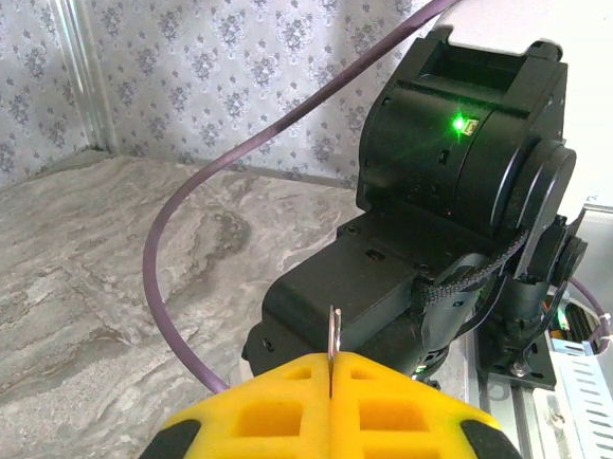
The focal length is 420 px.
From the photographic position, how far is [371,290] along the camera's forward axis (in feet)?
0.50

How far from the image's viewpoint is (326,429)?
0.205 feet

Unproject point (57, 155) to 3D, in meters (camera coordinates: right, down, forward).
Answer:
(-0.477, -0.141, 0.808)

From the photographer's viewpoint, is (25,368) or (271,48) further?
(271,48)

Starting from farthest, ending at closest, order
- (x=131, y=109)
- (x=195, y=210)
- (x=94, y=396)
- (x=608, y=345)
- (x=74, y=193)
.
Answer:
(x=131, y=109)
(x=74, y=193)
(x=195, y=210)
(x=608, y=345)
(x=94, y=396)

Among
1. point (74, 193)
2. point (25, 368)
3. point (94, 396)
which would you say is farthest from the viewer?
point (74, 193)

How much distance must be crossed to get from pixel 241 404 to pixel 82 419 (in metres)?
0.35

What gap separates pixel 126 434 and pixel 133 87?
2.234 feet

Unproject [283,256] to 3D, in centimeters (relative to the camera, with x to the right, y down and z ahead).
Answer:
(-3.0, 3.5, 54.2)

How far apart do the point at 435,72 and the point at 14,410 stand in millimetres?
413

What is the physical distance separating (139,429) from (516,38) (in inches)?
14.70

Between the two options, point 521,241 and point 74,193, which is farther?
point 74,193

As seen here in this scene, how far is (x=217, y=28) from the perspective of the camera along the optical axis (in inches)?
28.08

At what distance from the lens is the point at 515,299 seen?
0.41 m

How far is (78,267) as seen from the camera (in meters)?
0.52

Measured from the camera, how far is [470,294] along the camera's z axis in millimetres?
189

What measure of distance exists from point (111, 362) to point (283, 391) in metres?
0.38

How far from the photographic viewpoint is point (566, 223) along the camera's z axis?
34.2cm

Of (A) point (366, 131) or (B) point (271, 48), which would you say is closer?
(A) point (366, 131)

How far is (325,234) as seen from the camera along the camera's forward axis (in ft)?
1.93

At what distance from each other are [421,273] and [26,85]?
0.81m

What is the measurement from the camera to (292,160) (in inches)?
31.58

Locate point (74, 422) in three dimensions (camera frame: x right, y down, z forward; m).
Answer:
(-0.190, 0.159, 0.348)
